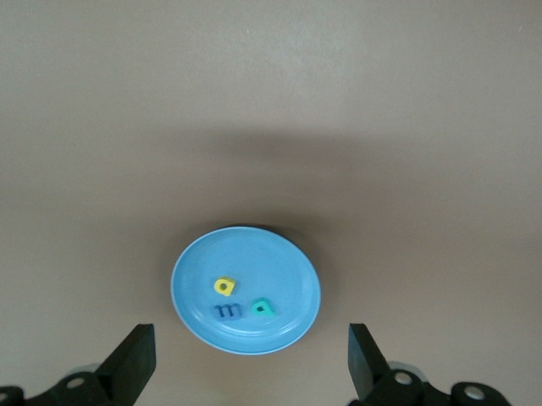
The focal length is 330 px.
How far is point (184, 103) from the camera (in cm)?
38.0
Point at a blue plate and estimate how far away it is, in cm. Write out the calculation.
Pixel: (272, 304)
Edges: (171, 290), (319, 290)
Span in pixels = 319 - 171 = 148 px
True span ~ 19.6 cm
Depth = focal length * true span / span in pixels = 330 * 19.6 / 148 = 43.7 cm
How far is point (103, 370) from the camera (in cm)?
11.5
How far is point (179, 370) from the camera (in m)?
0.516
